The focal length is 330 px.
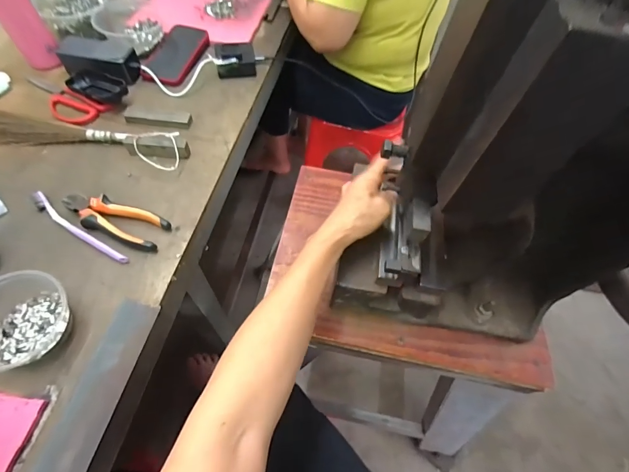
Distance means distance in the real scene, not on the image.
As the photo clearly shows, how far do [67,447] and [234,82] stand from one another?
0.612 meters

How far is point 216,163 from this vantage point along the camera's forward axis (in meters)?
0.536

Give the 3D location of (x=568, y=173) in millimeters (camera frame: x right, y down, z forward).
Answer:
(272, -67, 348)

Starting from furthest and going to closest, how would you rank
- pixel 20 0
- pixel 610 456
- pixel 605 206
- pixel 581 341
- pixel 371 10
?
pixel 581 341 → pixel 610 456 → pixel 371 10 → pixel 20 0 → pixel 605 206

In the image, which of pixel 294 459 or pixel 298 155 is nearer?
pixel 294 459

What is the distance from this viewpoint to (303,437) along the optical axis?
45.8 cm

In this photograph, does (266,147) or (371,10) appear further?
(266,147)

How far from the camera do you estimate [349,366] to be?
3.313 feet

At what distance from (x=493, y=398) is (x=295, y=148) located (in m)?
1.105

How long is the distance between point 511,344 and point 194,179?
1.727ft

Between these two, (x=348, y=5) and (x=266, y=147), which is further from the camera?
(x=266, y=147)

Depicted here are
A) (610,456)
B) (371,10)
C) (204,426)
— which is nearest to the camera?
(204,426)

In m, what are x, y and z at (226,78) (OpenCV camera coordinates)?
(-0.175, -0.313, 0.645)

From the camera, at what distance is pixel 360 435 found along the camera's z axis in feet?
3.153

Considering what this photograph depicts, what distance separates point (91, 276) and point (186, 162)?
0.711 ft

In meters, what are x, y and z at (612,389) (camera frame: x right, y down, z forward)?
(1.003, 0.517, 1.095)

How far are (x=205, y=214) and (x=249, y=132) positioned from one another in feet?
0.712

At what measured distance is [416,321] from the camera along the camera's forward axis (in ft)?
1.461

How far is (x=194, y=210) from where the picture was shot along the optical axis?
48.4 centimetres

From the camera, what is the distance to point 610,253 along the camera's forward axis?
33.2 centimetres

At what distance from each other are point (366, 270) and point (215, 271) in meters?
0.831

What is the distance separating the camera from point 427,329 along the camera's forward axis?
449 millimetres

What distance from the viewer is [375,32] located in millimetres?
726
